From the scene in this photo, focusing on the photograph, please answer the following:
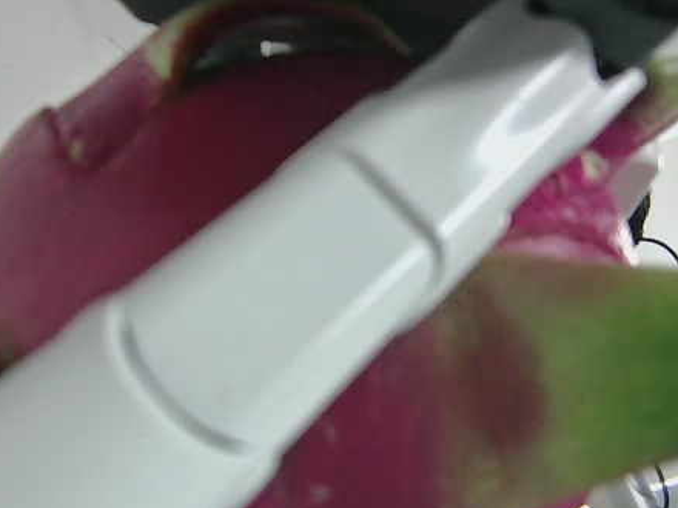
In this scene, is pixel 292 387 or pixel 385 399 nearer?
pixel 292 387

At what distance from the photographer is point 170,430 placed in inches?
2.26

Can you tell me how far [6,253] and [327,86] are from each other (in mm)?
45

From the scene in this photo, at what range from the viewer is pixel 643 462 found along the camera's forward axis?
0.280ft

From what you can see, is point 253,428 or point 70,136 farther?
point 70,136

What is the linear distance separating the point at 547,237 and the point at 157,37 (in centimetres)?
5.9

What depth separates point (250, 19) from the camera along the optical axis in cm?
9.8

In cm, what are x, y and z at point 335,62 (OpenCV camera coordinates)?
(-0.1, -2.6, 9.5)

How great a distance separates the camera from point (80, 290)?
8.2cm

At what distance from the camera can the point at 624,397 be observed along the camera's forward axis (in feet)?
0.278

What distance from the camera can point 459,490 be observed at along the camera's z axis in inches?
3.44

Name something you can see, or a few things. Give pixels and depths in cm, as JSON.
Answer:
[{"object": "fruit", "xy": [228, 183], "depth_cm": 8.4}]

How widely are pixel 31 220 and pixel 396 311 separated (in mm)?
50

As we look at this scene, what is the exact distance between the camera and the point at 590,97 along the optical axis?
0.076m

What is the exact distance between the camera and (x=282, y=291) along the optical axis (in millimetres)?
62

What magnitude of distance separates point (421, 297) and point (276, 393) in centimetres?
1.7

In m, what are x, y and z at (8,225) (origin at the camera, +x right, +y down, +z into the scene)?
(-0.042, -0.004, 0.090)

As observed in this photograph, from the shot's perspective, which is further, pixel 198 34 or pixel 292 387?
pixel 198 34
